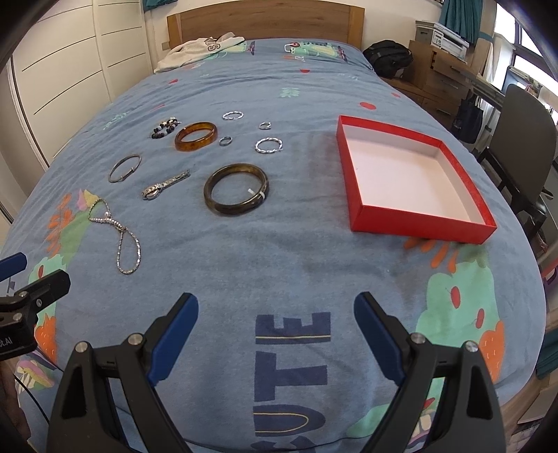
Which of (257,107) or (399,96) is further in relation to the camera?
(399,96)

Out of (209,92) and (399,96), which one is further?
(399,96)

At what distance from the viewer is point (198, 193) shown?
24.6 cm

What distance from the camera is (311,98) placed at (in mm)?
435

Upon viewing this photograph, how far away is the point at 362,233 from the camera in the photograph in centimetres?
20.4

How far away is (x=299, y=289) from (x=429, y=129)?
0.525 meters

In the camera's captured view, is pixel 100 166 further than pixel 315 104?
No

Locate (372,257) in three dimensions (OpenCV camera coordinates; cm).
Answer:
(9.3, 2.1, 19.1)

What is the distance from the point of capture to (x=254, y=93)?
451 mm

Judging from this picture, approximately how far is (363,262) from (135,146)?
43.0cm

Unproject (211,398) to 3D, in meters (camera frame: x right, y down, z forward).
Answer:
(-0.051, 0.129, 0.128)

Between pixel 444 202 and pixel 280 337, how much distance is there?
0.283 metres

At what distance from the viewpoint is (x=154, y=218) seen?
0.228 meters

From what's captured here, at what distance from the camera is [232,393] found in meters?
0.132

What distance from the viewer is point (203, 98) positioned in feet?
1.468

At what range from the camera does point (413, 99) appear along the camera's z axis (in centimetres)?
114.4

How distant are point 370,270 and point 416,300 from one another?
57 millimetres

